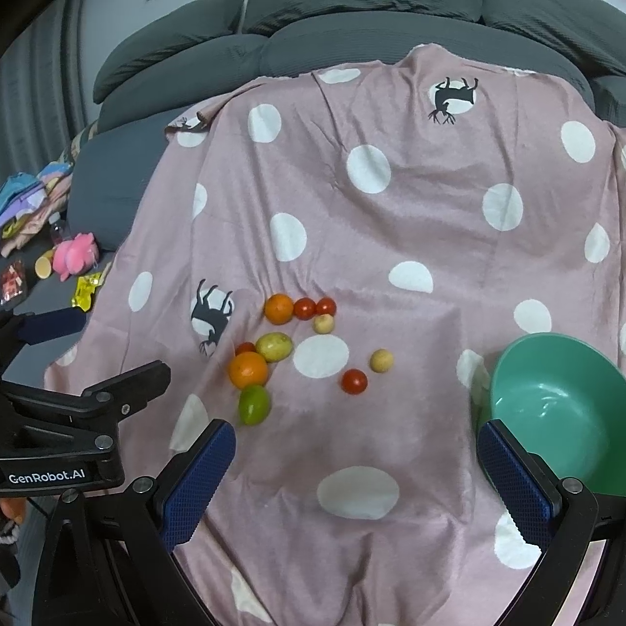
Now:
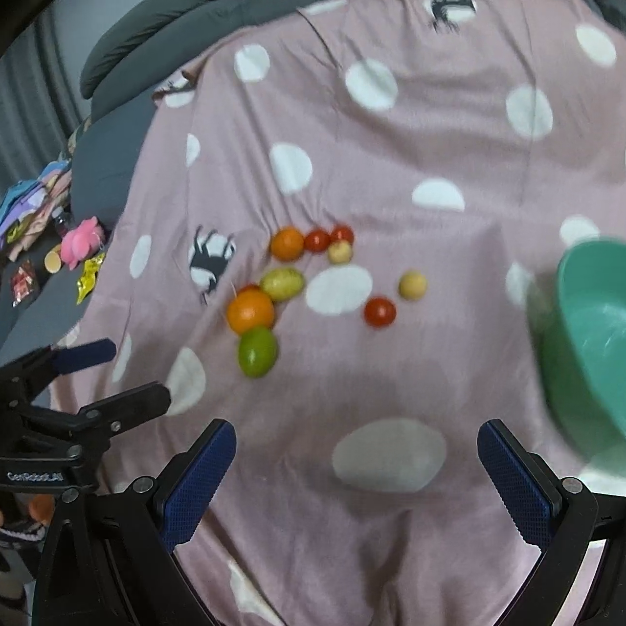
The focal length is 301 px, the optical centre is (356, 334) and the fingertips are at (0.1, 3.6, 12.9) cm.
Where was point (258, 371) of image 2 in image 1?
[255, 421]
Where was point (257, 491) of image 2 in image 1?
[256, 515]
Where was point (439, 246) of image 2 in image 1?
[406, 326]
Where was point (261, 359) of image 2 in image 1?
[257, 411]
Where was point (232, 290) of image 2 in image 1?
[231, 346]
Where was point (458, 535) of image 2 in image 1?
[406, 552]
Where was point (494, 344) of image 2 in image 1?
[441, 414]
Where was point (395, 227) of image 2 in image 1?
[372, 304]
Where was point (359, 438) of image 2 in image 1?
[335, 480]
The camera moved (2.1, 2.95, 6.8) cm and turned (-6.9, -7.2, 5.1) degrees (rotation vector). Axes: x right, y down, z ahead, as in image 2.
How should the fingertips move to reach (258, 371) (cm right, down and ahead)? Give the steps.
Same point in image 1: (255, 421)
Lens distortion: too large to triangulate
Depth ≈ 24.0 cm
Right of the camera ≈ -8.1 cm
Down from the camera ≈ 3.0 cm
Offset = (right, down, depth) − fingertips = (-8.1, 3.0, 24.0) − (0.1, 3.6, 12.9) = (-8.2, -0.6, 11.1) cm
Between the fingers? no
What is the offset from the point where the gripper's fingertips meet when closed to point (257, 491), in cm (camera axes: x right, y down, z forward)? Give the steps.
Same point in image 1: (256, 515)
Lens distortion: noticeable, but triangulation still works here
With the camera's turn undone = (256, 515) rotated by (6.9, 7.2, -5.1) degrees = (315, 470)
Parallax in x = 315 − 257 = 58 px
Pixels from centre = 315 − 356 = -41 px
Depth = (focal length × move right − pixels from centre × move ahead) ÷ parallax = (301 × 2.1 − (-41) × 6.8) ÷ 58 = (632.1 − (-278.8)) ÷ 58 = 910.9 ÷ 58 = 15.7 cm
Right of the camera ≈ -6.0 cm
Down from the camera ≈ 9.4 cm
Offset = (right, down, depth) − fingertips = (-6.0, 9.4, 15.7) − (0.1, 3.6, 12.9) = (-6.1, 5.8, 2.8) cm
Between the fingers? no
